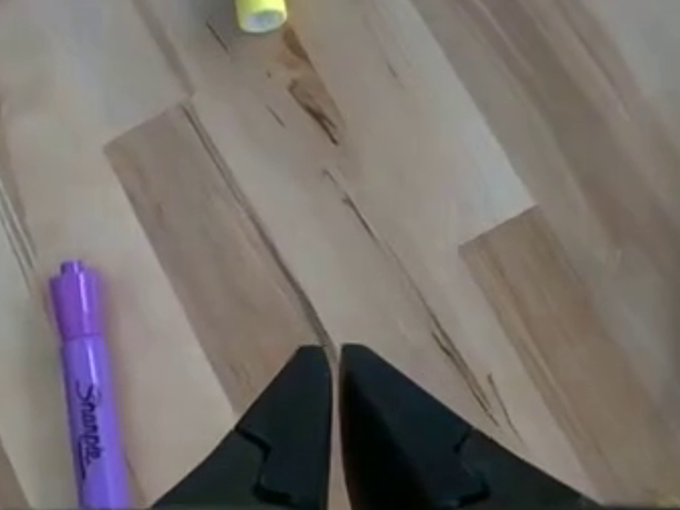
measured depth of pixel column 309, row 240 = 24.4cm.
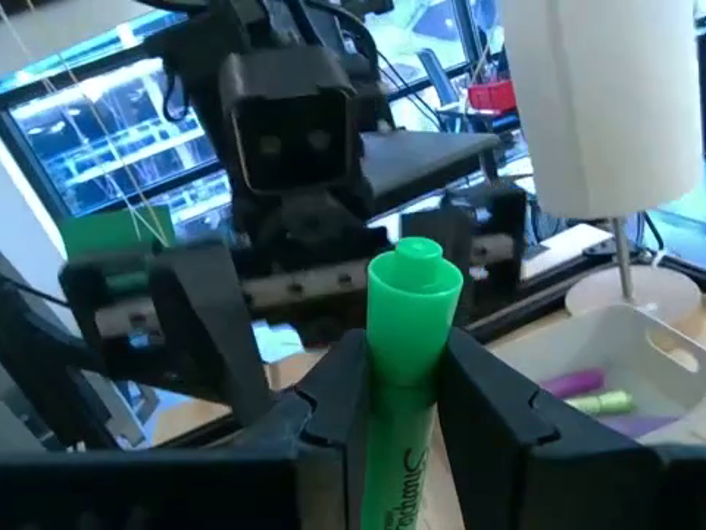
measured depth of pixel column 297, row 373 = 69.9cm.
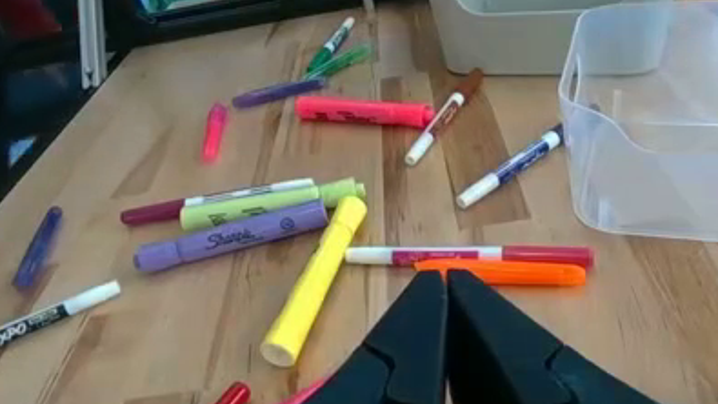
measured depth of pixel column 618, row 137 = 27.8cm.
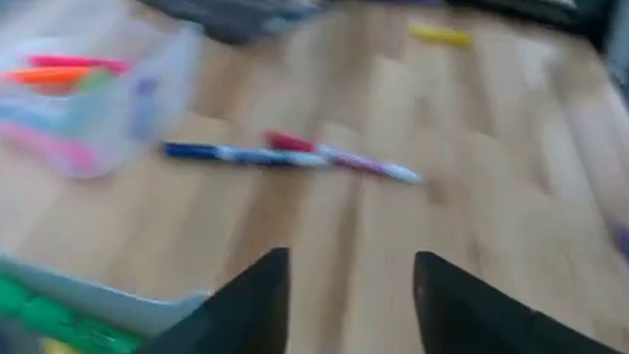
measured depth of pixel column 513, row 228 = 38.2cm.
